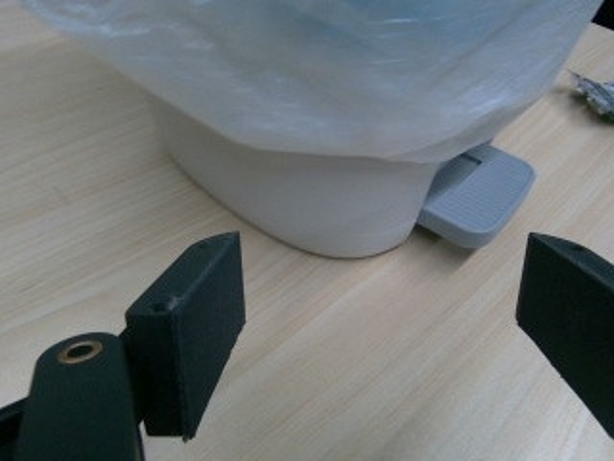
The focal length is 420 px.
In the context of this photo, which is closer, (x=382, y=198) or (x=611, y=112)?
(x=382, y=198)

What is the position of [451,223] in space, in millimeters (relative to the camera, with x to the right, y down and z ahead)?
(65, -3, 182)

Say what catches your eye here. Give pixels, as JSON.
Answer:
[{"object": "clear plastic bag", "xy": [323, 66]}]

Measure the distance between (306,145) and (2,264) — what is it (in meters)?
0.150

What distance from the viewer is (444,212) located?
0.186 metres

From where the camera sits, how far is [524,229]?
0.220m

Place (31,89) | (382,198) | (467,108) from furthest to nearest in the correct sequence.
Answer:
(31,89), (382,198), (467,108)

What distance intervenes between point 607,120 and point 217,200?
0.972ft

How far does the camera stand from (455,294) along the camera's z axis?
0.626ft

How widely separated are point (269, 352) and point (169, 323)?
107 millimetres

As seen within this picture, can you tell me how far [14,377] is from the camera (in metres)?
0.161

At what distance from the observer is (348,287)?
0.191 metres

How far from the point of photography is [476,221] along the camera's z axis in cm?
18.2

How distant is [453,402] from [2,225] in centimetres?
21.7

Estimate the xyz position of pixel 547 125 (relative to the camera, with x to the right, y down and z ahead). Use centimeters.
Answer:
(17.8, -7.7, 29.1)

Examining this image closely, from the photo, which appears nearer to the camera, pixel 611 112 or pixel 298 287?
pixel 298 287

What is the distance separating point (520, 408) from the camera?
0.512 feet

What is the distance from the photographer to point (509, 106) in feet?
0.459
